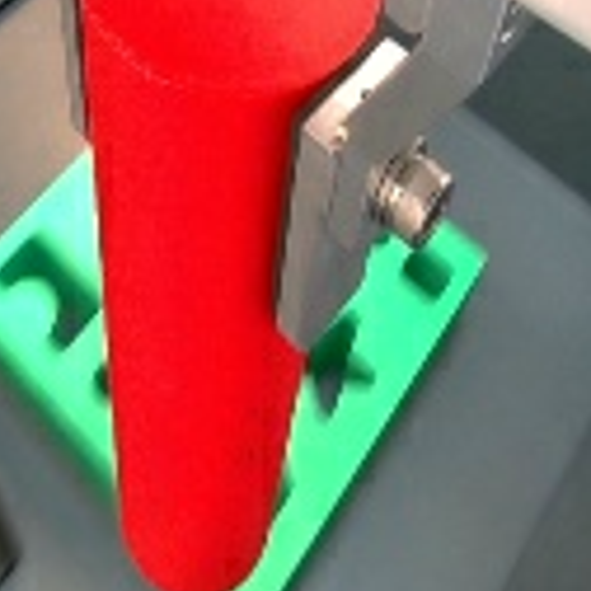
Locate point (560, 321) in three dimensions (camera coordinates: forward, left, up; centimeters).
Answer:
(51.9, -17.3, -1.3)

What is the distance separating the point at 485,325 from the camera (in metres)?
0.509

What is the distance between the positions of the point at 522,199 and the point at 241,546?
1.369 ft

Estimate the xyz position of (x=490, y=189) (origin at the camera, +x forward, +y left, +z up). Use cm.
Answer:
(56.2, -13.8, 5.7)

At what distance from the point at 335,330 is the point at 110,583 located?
0.172 meters

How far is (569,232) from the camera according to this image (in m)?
0.555

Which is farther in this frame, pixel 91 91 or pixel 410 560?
pixel 410 560

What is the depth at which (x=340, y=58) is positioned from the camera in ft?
0.377

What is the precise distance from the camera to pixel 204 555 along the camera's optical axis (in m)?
0.192

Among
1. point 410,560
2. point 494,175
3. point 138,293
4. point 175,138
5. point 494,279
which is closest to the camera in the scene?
point 175,138

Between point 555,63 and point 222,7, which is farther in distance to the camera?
point 555,63

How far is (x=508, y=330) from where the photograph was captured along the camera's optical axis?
0.510 meters

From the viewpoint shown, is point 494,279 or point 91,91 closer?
point 91,91

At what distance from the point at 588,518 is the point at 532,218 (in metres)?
0.182

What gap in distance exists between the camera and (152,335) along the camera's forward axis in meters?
0.142

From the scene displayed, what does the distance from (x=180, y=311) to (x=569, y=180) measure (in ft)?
1.596

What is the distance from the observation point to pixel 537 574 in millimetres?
424

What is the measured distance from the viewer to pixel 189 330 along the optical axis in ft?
0.457

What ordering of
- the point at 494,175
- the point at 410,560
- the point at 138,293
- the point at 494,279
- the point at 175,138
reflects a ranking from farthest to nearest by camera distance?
the point at 494,175, the point at 494,279, the point at 410,560, the point at 138,293, the point at 175,138

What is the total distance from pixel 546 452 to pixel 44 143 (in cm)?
37.5

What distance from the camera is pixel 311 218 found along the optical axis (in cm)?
11.5

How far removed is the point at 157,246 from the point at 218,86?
1.13 inches

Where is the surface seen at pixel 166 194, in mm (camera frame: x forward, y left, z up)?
(120, 21, 13)
